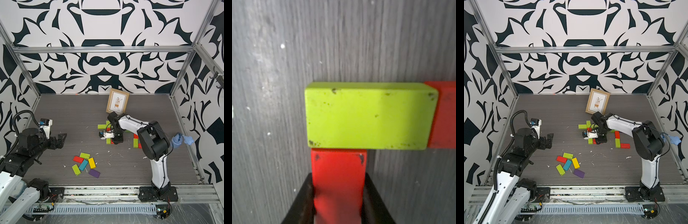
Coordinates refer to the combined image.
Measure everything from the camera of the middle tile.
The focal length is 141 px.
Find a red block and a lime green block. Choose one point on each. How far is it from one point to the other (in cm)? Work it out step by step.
Red block: at (338, 174), depth: about 7.3 cm
Lime green block: at (370, 116), depth: about 6.3 cm
Gap across the image: about 3.3 cm
Depth gap = 7.3 - 6.3 = 1.0 cm
Total distance = sqrt(gap across the image^2 + depth gap^2) = sqrt(3.3^2 + 1.0^2) = 3.4 cm
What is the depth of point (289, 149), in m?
0.092
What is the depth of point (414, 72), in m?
0.075
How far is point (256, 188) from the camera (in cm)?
10.4
